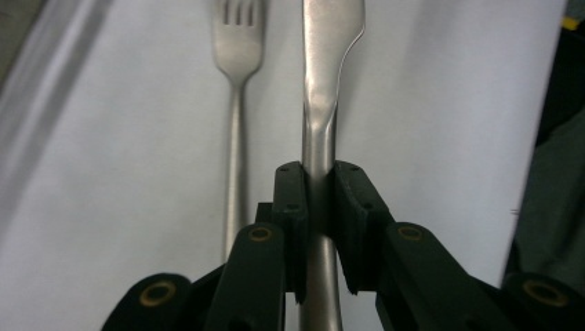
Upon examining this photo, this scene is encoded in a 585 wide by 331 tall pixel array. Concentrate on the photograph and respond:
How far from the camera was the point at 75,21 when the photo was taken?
0.136 metres

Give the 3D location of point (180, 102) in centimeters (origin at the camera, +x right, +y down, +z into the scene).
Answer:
(-5.1, -2.9, 13.8)

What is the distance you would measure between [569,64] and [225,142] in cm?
26.2

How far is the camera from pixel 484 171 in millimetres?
150

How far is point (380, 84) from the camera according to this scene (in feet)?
0.488

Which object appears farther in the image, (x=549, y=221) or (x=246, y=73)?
(x=549, y=221)

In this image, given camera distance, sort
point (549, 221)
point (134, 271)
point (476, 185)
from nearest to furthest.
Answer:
point (134, 271) → point (476, 185) → point (549, 221)

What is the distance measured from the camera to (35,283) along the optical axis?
124 millimetres

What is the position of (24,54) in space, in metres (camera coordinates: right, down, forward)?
(-0.119, -0.049, 0.132)

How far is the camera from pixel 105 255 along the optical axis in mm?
128

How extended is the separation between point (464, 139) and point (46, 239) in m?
0.199

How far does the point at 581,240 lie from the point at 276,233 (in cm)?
24.8

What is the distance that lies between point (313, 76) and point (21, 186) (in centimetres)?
13.2

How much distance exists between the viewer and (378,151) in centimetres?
14.5

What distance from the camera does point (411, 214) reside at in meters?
0.144

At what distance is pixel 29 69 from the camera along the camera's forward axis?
132 millimetres

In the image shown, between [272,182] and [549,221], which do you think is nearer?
[272,182]

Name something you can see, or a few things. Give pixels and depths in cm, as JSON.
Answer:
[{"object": "table knife", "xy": [322, 138], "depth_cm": 9.2}, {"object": "steel fork", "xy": [236, 104], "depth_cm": 14.0}]
